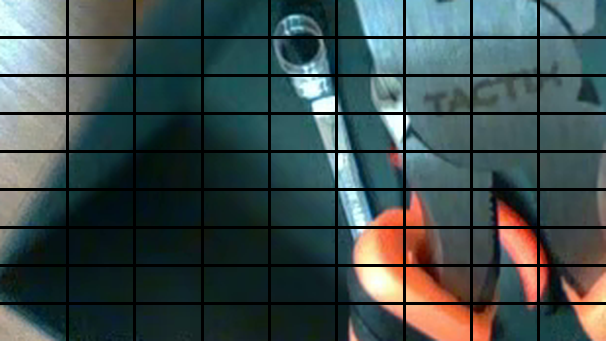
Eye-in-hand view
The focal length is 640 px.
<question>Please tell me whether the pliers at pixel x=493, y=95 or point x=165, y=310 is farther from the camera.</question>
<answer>Point x=165, y=310.</answer>
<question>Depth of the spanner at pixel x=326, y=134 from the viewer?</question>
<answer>23.8 centimetres.</answer>
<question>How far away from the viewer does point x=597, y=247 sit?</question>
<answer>7.6 centimetres.</answer>
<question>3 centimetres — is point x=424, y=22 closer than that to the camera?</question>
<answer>No.</answer>
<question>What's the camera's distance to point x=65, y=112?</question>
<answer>26.7 centimetres.</answer>
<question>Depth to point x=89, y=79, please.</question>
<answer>26.1 centimetres.</answer>
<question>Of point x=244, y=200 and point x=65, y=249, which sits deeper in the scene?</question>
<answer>Point x=244, y=200.</answer>
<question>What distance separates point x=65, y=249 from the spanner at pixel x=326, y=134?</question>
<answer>9.7 centimetres.</answer>
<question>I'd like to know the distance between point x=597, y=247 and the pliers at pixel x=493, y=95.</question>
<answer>2.4 centimetres.</answer>
